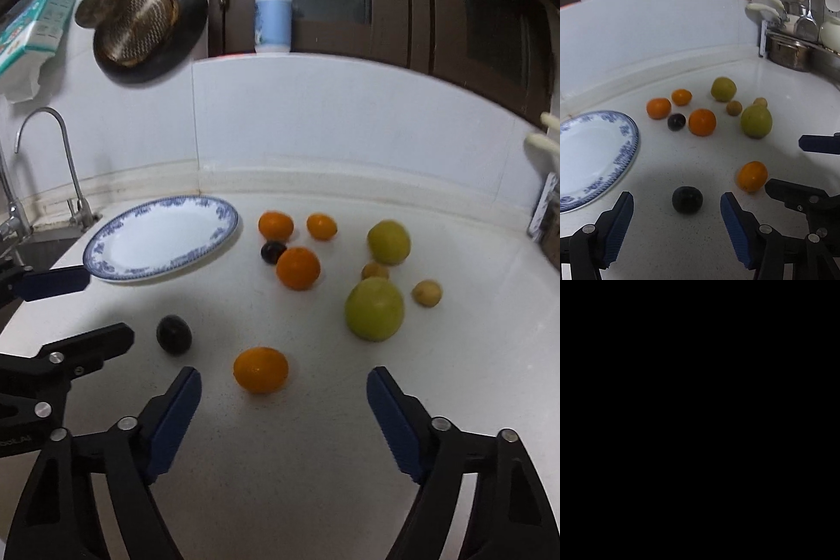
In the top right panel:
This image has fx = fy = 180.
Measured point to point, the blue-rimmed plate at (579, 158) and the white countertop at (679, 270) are 21 cm apart.
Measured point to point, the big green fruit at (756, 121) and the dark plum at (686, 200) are 14 cm apart.
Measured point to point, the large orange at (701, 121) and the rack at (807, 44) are 55 cm apart.
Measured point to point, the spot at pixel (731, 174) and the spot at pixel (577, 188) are 20 cm apart.
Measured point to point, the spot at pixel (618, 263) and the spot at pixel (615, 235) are 10 cm apart.
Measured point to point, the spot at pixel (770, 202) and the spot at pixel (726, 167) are 7 cm apart.
